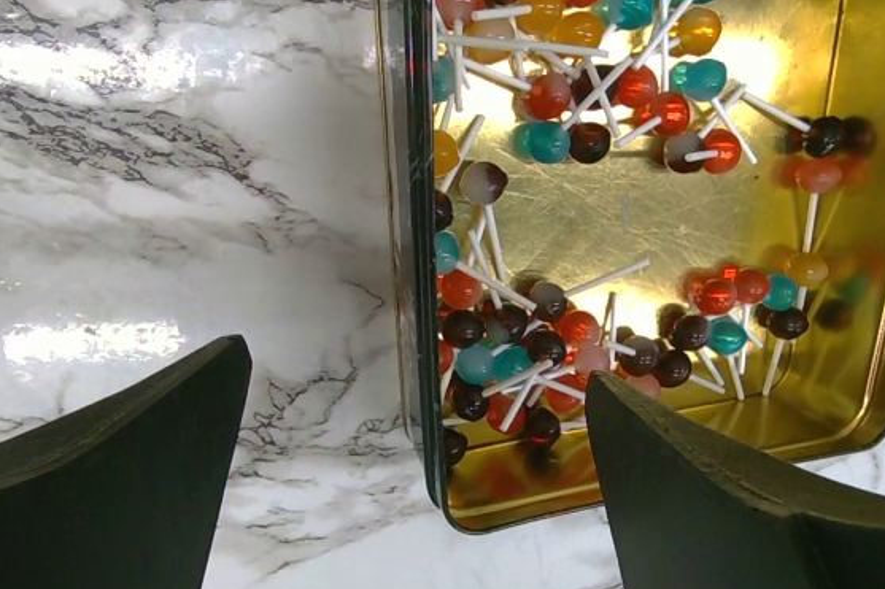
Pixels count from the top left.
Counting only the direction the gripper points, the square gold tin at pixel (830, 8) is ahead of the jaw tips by 14 centimeters.
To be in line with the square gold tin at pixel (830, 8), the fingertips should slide 15 centimeters right.
